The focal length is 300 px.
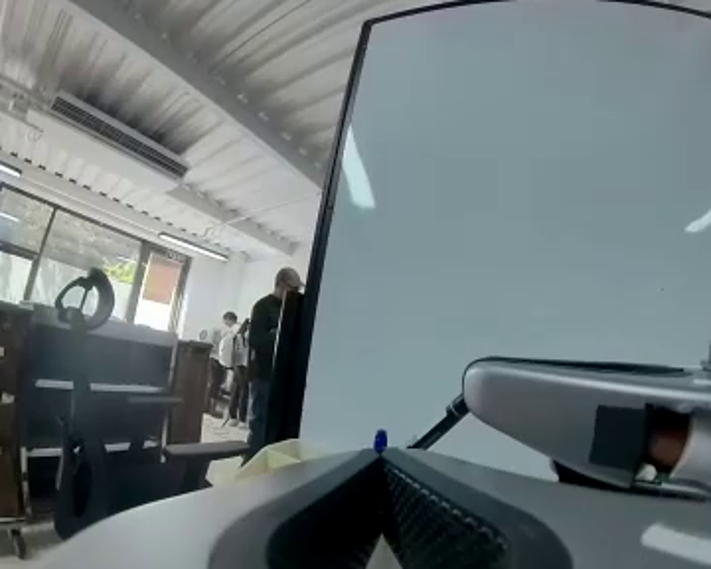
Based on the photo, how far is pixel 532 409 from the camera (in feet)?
0.301

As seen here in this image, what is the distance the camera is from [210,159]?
2931 mm

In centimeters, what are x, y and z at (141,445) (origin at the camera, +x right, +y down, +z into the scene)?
(-107.3, 76.8, 118.0)

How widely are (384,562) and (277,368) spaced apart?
23.6 centimetres

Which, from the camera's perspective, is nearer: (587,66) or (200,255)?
(587,66)

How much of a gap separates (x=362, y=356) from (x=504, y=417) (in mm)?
214

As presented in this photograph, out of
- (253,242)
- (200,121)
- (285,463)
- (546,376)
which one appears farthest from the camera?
(253,242)

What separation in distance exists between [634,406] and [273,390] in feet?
1.070

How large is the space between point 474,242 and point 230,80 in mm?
2495

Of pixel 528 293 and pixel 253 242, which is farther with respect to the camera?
pixel 253 242

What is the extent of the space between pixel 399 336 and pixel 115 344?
1.557 m

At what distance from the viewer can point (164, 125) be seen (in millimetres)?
2415

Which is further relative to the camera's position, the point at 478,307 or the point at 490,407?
the point at 478,307

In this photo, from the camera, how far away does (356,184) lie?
1.257 feet

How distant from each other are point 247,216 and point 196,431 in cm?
305.0

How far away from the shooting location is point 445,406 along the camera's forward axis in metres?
0.259

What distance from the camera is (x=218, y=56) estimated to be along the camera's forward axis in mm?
1753

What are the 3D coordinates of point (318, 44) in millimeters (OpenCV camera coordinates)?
(-250, -1546, 1659)

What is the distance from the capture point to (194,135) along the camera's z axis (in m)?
2.571

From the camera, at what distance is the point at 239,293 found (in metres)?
4.173

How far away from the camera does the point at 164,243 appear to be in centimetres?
402.1

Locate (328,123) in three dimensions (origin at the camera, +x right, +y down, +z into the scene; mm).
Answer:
(-233, -1358, 2377)

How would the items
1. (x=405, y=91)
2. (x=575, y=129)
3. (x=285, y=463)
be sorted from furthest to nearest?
(x=405, y=91) > (x=575, y=129) > (x=285, y=463)
